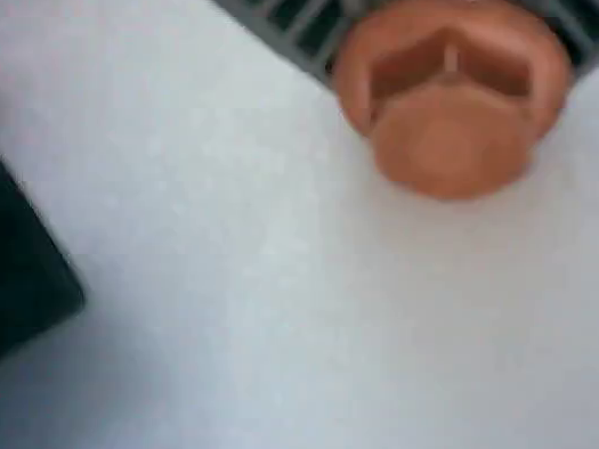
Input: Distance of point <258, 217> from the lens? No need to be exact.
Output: Depth: 12 cm.
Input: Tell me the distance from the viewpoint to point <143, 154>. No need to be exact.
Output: 11 cm or so.
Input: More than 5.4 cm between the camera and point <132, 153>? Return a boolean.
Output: true
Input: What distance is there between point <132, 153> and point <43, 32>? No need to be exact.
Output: roughly 3 cm
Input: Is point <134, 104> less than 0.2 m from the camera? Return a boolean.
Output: true
